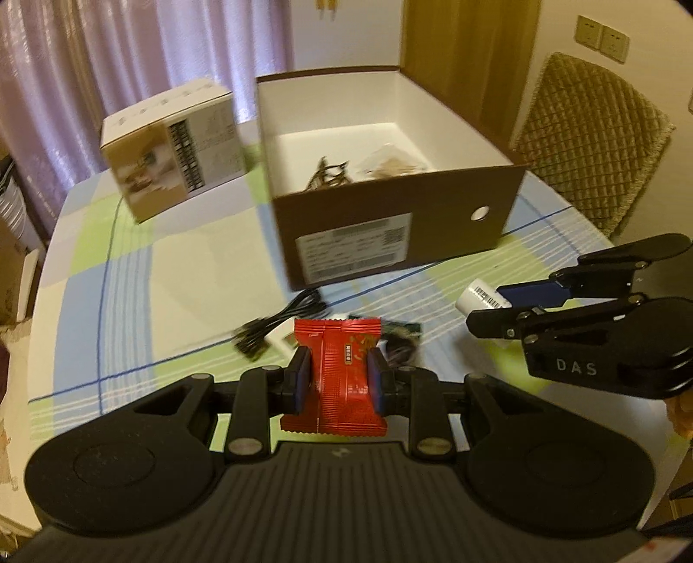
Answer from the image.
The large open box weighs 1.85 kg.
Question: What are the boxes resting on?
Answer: A table with a checked cloth

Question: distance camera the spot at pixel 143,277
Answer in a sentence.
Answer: The distance between the lens and the spot at pixel 143,277 is 332 millimetres.

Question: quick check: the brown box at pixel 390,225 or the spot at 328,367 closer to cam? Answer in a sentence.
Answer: Between the brown box at pixel 390,225 and the spot at 328,367, the one that comes first in depth is the spot at 328,367.

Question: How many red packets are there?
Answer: One

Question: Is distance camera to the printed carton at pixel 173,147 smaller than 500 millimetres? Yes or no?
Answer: yes

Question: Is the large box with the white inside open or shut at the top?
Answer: Open

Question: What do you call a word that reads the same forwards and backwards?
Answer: A word that reads the same both ways is called a palindrome.

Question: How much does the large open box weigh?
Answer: The large open box weighs 1.85 kg.

